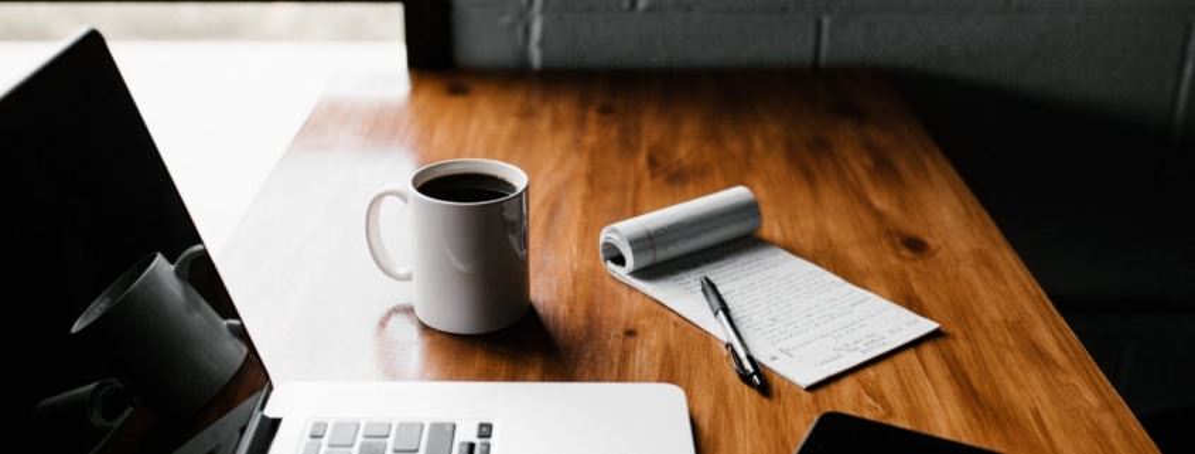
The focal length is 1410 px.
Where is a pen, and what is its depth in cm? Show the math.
Pixel: (731, 335)
Edges: (702, 276), (757, 386)
Apparent span = √((757 − 702)² + (386 − 276)²) = 123 px
Physical span ≈ 6.9 cm
Distance from the camera = focal length × physical span ÷ apparent span = 1410 × 6.9 ÷ 123 = 79.1 cm
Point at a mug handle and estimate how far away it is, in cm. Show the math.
Pixel: (376, 234)
Edges: (382, 190), (386, 275)
Apparent span = √((386 − 382)² + (275 − 190)²) = 85 px
Physical span ≈ 5.0 cm
Distance from the camera = focal length × physical span ÷ apparent span = 1410 × 5.0 ÷ 85 = 82.9 cm
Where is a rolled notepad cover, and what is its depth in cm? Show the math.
Pixel: (679, 229)
Edges: (601, 253), (758, 205)
Apparent span = √((758 − 601)² + (253 − 205)²) = 164 px
Physical span ≈ 10.5 cm
Distance from the camera = focal length × physical span ÷ apparent span = 1410 × 10.5 ÷ 164 = 90.3 cm
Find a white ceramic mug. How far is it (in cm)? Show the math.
Pixel: (461, 249)
Edges: (427, 166), (494, 330)
Apparent span = √((494 − 427)² + (330 − 166)²) = 177 px
Physical span ≈ 9.9 cm
Distance from the camera = focal length × physical span ÷ apparent span = 1410 × 9.9 ÷ 177 = 78.9 cm
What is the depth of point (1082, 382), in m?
0.764
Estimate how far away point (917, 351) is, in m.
0.797
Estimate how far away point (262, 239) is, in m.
0.916
